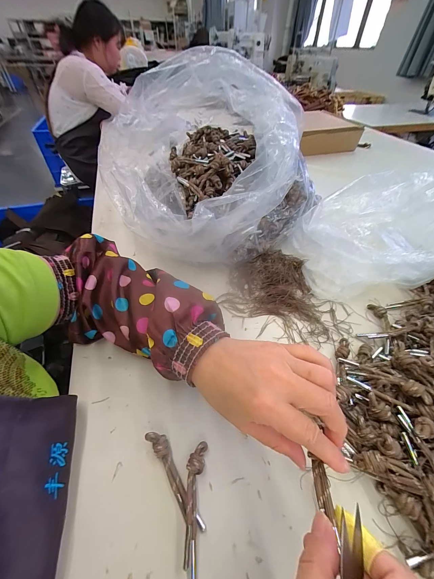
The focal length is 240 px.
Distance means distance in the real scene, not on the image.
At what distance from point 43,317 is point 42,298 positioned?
21 mm

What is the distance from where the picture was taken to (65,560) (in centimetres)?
19.2

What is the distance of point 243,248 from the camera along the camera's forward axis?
0.41m

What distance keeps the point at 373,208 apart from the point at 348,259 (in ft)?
0.50

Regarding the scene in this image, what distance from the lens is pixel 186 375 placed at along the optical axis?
0.720 feet

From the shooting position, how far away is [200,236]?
1.150ft

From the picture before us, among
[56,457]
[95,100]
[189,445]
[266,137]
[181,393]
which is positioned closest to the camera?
[56,457]

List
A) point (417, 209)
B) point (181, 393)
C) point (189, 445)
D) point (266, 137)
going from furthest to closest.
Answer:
1. point (417, 209)
2. point (266, 137)
3. point (181, 393)
4. point (189, 445)

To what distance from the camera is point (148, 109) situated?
16.15 inches

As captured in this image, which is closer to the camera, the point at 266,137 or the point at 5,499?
the point at 5,499

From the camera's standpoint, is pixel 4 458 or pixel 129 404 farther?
pixel 129 404

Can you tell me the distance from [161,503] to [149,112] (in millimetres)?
541

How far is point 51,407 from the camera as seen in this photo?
0.22 m

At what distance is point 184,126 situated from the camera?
458mm

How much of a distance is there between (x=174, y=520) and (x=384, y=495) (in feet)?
0.64

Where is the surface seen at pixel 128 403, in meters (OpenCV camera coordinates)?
(-0.100, 0.129, 0.274)

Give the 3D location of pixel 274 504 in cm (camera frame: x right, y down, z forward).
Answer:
(5.2, 19.6, 22.3)

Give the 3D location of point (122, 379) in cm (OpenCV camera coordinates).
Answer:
(-11.5, 10.9, 29.1)

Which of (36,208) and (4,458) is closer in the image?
(4,458)

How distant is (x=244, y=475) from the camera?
0.773ft

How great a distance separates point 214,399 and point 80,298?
0.19 metres

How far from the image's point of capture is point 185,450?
24.6 centimetres

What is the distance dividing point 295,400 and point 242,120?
56.7cm
